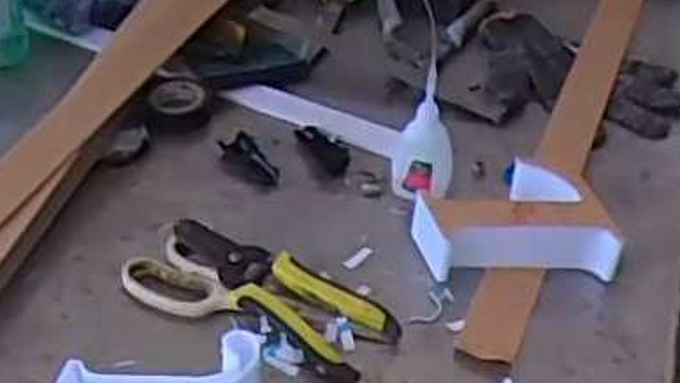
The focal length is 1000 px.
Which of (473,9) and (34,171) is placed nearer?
(34,171)

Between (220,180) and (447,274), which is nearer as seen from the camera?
(447,274)

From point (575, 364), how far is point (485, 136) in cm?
24.7

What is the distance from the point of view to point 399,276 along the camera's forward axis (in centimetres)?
71.5

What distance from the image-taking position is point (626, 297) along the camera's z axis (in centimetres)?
71.6

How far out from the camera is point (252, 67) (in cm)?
88.4

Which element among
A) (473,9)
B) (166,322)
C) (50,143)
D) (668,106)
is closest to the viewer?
(166,322)

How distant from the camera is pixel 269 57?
0.90 metres

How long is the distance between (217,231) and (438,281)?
16.6cm

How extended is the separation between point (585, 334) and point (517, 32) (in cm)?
35.7

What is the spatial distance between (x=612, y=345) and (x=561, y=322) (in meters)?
0.04

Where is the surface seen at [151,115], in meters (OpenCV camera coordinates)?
(-0.156, -0.064, 0.829)

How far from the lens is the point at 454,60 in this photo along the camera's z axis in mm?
932

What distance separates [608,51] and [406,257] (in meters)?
0.36

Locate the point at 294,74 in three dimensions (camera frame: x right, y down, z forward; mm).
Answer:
(-41, -103, 890)

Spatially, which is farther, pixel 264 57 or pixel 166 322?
pixel 264 57

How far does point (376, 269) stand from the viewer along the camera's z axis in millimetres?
719

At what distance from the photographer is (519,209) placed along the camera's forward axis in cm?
71.3

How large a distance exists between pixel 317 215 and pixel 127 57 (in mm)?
225

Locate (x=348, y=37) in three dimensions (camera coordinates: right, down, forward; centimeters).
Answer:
(0.8, -14.2, 93.2)

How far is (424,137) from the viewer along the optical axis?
749 mm

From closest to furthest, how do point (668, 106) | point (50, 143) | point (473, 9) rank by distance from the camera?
point (50, 143)
point (668, 106)
point (473, 9)

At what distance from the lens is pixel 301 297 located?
68.1cm
